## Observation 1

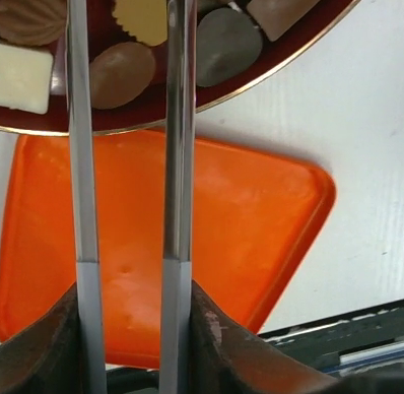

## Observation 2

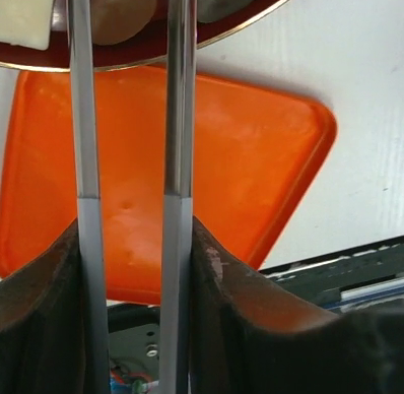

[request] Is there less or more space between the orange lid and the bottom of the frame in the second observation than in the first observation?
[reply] more
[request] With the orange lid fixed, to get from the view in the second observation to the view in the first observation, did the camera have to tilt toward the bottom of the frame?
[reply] no
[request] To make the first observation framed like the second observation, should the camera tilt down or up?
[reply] down
